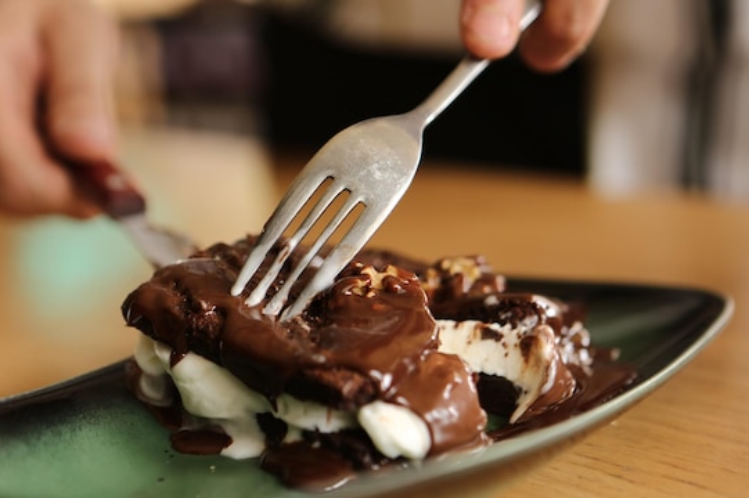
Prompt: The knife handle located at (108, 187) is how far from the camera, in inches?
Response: around 17.7 in

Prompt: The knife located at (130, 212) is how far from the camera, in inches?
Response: around 17.1 in

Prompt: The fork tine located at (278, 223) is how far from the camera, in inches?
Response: around 13.7 in

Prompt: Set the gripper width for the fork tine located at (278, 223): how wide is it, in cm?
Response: around 0.5 cm

